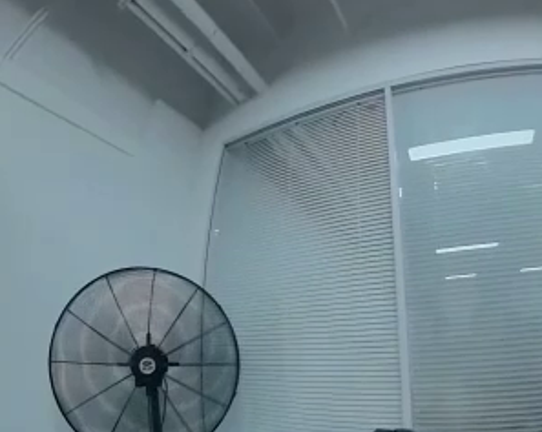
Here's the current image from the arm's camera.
How far back from the lens is pixel (302, 225)?
Answer:
134 cm
depth check: pixel (354, 133) vs the standing fan near (146, 367), which is farther
Answer:
pixel (354, 133)
From where the camera sits, does pixel (238, 329) lie nearer than pixel (252, 423)? Answer yes or no.
Answer:
no
